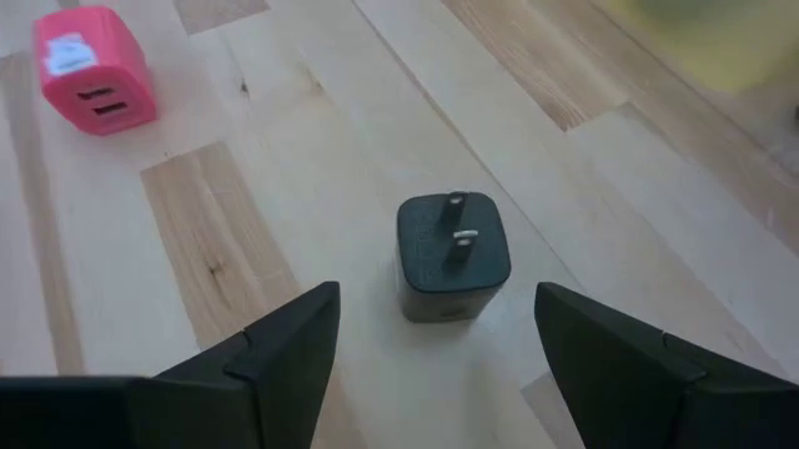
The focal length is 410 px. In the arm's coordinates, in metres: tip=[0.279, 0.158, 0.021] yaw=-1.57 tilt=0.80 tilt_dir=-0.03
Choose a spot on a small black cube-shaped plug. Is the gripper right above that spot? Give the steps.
Small black cube-shaped plug: at (455, 255)
Going straight down, the gripper lands at: (435, 304)
Error right in the picture ~ 0.005 m
Error up in the picture ~ 0.011 m
Picture right, in the arm's axes = (cos(yaw), sin(yaw)) = (cos(-1.57), sin(-1.57)) = (0.001, -1.000)
Picture up, in the arm's axes = (-sin(yaw), cos(yaw)) = (1.000, 0.001)
Move = error right * picture right + error up * picture up = 0.005 * (0.001, -1.000) + 0.011 * (1.000, 0.001) = (0.011, -0.005) m
New position = tip + move = (0.279, 0.158) + (0.011, -0.005) = (0.290, 0.153) m
Length of the move = sqrt(0.011**2 + (-0.005)**2) = 0.012 m
Lined up (within 0.02 m)? 0.012 < 0.02, so yes
